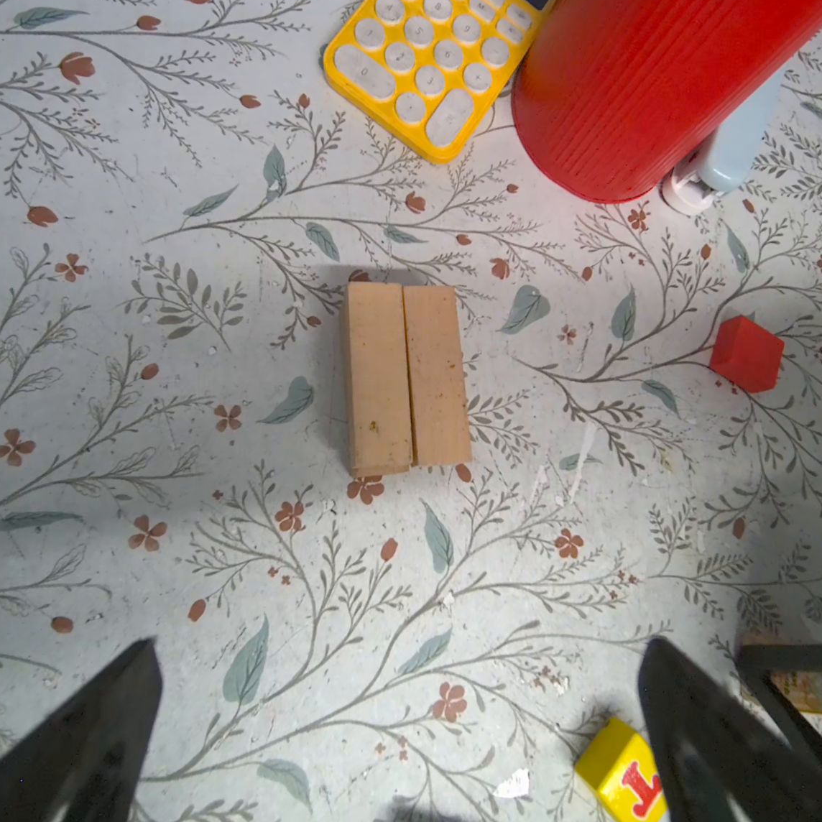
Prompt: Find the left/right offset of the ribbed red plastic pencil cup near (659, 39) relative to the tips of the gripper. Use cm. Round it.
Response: From here, 11 cm right.

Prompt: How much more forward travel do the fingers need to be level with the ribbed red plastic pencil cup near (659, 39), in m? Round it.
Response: About 0.17 m along the axis.

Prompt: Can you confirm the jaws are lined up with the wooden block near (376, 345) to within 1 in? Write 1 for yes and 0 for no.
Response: 1

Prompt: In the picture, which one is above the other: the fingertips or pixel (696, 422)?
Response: Pixel (696, 422) appears above the fingertips in the picture.

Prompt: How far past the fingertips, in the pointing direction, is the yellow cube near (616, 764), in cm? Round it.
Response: 6 cm or so.

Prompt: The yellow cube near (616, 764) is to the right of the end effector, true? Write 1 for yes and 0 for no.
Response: 1

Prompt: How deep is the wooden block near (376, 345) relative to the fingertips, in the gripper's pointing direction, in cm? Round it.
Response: Roughly 13 cm ahead of the tips.

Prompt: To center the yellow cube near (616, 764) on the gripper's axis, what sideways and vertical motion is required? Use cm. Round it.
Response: It's 9 cm right and 14 cm down in the gripper's frame.

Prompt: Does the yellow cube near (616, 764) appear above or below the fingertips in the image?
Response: In the image, the yellow cube near (616, 764) is below the fingertips.

